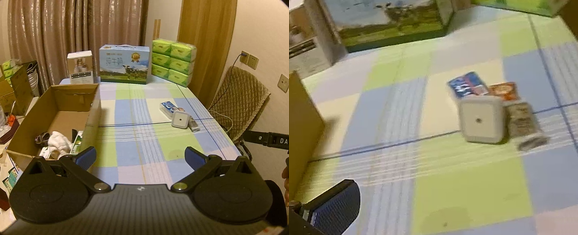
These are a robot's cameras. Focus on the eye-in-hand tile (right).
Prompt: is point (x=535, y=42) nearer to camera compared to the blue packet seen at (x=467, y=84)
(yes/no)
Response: No.

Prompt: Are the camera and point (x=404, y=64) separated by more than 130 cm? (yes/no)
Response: No.

